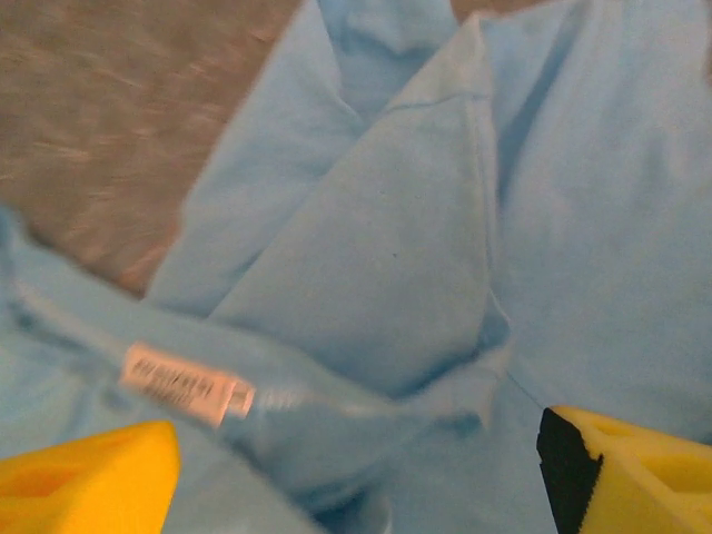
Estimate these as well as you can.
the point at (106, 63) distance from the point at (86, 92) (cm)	1.3
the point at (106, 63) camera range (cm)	16.6
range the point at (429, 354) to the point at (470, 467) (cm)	4.4
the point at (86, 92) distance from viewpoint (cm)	16.6
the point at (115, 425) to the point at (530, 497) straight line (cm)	15.5
